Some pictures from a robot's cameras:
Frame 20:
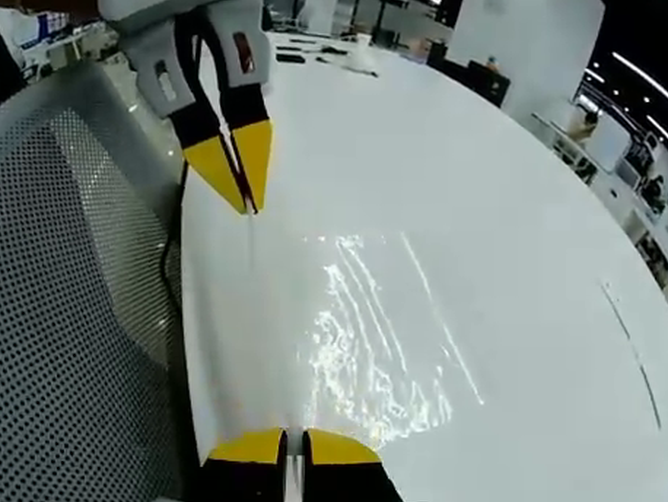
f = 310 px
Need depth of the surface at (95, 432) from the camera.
around 0.094 meters

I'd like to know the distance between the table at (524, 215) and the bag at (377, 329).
around 0.359 meters

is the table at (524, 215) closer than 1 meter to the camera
yes

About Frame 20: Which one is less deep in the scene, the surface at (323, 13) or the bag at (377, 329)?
the bag at (377, 329)

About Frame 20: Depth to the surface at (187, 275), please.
around 0.205 meters

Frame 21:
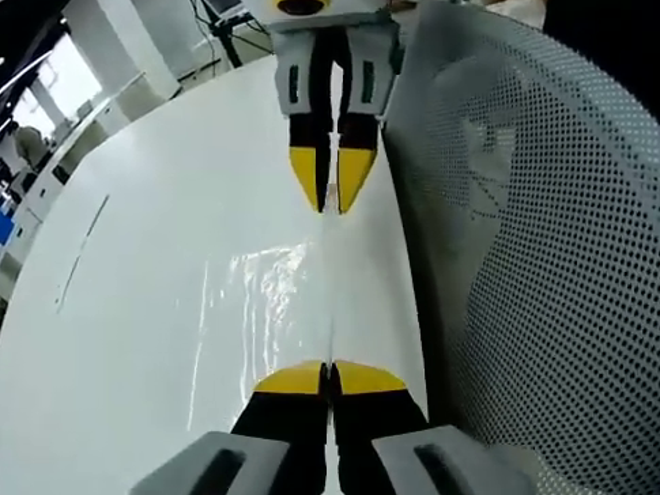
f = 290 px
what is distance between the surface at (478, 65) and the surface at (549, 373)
around 0.207 meters

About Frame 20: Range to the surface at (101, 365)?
around 0.122 meters

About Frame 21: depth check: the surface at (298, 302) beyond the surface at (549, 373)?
yes

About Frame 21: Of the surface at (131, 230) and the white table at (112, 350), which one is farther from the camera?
the surface at (131, 230)

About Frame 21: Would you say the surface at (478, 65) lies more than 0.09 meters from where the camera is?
yes

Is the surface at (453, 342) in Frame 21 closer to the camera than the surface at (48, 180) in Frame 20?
no

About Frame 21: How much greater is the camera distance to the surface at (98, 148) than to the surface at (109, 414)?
around 0.637 meters

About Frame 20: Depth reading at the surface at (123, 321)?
around 0.155 meters

